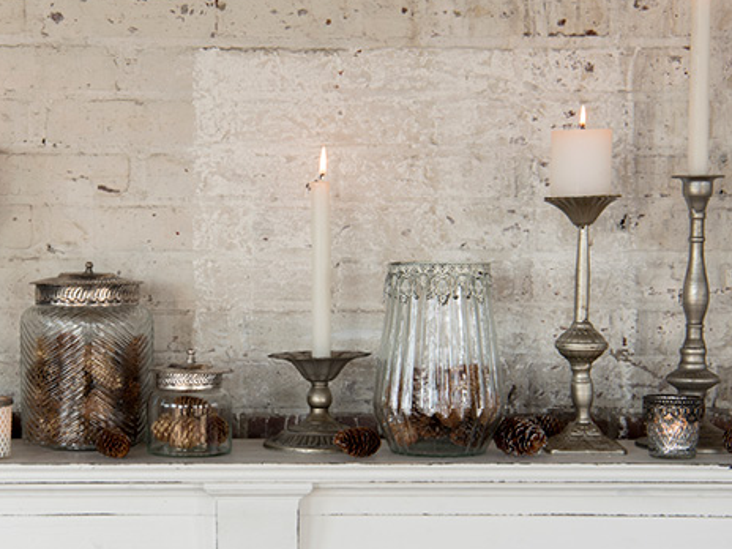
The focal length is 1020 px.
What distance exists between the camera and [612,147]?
1.34 metres

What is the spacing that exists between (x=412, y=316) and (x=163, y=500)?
1.18ft

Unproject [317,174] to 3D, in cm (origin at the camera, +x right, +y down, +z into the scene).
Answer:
(-6, -13, 133)

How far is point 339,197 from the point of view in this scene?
4.37 ft

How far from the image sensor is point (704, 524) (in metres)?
1.20

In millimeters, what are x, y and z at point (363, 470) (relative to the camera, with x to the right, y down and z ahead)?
(-3, 222, 1144)

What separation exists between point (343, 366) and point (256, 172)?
0.29 m

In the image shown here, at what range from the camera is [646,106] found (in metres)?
1.34

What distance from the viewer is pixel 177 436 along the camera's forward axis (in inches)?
45.7

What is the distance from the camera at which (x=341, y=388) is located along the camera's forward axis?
1338mm

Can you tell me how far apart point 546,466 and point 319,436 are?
0.27 meters

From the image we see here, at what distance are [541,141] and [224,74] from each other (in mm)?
420

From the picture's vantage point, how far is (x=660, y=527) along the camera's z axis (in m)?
1.20

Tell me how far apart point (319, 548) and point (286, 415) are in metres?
0.20

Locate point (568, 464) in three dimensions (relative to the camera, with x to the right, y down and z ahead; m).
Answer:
(0.23, 0.22, 1.16)

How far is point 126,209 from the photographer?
1313mm

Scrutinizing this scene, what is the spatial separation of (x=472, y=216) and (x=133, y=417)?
501 mm

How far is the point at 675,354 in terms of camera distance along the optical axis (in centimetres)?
134
